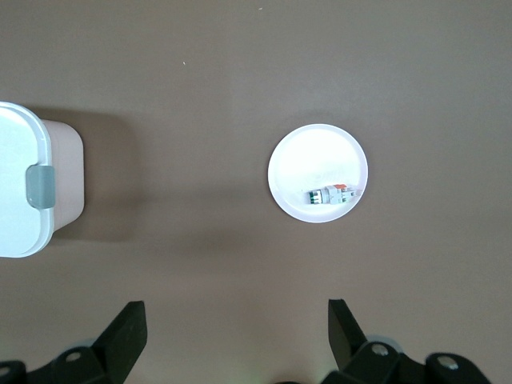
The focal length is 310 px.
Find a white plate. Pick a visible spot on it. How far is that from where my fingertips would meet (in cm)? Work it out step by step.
Where the fingertips would meet: pixel (237, 305), depth: about 16.4 cm
White plate: pixel (317, 156), depth: about 58.4 cm
Ahead = object depth - fingertip depth = 58.4 - 16.4 = 42.0 cm
Right of the fingertips: about 12.3 cm
Down from the fingertips: about -12.9 cm
Total distance = sqrt(ahead^2 + right^2 + down^2) = sqrt(42.0^2 + 12.3^2 + (-12.9)^2) = 45.6 cm
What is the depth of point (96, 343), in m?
0.116
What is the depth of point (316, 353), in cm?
65.8
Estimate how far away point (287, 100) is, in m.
0.571
